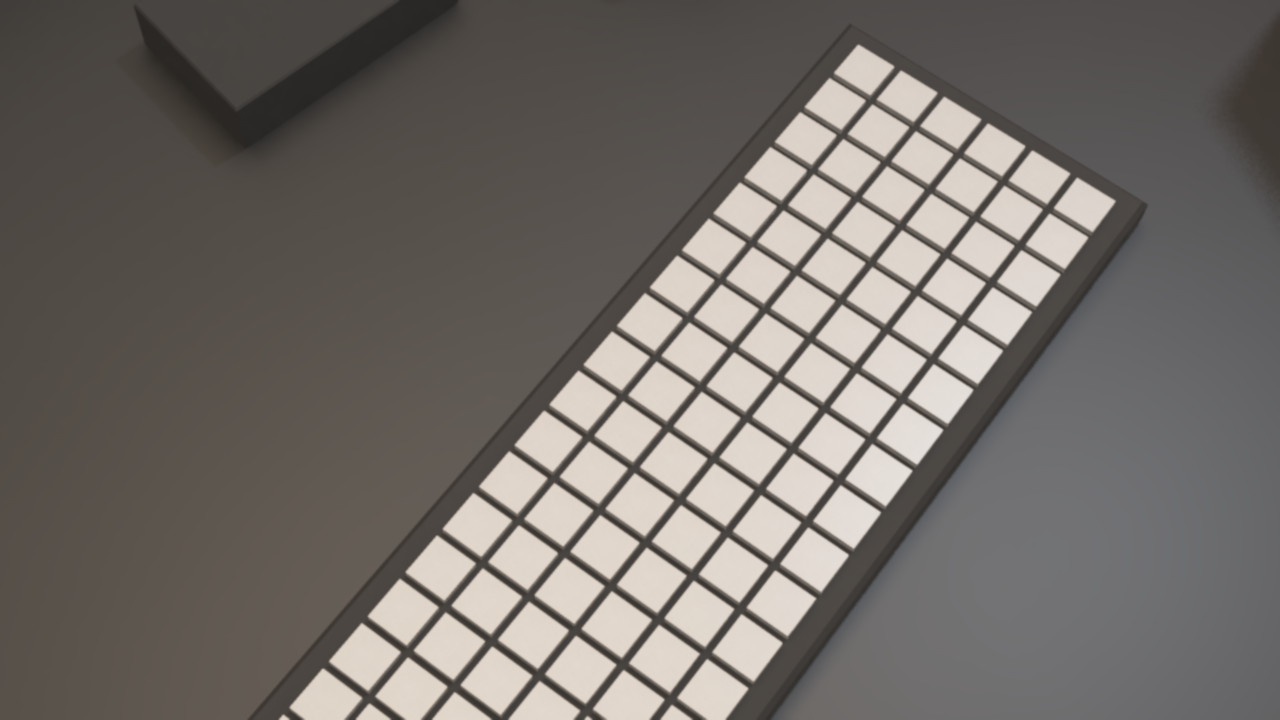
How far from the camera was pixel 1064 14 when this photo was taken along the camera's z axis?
822 millimetres

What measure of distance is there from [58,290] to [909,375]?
30.0cm

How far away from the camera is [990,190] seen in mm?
765

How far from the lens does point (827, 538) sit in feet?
2.310

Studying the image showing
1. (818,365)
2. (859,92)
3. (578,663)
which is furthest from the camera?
(859,92)

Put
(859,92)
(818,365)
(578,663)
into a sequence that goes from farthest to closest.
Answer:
(859,92)
(818,365)
(578,663)

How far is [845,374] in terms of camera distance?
28.71 inches

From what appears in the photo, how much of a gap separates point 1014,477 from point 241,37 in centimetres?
31.8

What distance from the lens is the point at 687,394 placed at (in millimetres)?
723

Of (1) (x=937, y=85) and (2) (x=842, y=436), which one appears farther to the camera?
(1) (x=937, y=85)

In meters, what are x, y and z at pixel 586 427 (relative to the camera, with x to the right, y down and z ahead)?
(-0.018, 0.023, 0.717)

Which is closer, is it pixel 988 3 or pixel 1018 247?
pixel 1018 247

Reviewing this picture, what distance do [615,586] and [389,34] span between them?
236 mm

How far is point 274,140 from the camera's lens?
2.575 ft

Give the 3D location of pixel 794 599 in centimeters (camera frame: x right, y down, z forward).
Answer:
(5.0, 7.7, 69.1)

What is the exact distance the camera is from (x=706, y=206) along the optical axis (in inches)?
29.98

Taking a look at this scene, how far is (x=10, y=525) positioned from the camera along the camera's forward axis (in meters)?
0.712

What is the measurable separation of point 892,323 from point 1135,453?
0.311 feet

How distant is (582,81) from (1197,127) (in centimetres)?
23.1

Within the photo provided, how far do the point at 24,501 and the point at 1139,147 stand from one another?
0.420 m

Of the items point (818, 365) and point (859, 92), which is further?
point (859, 92)

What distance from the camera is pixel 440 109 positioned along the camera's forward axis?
2.603ft

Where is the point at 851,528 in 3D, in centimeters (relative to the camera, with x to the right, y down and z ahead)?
(7.0, 5.5, 70.3)
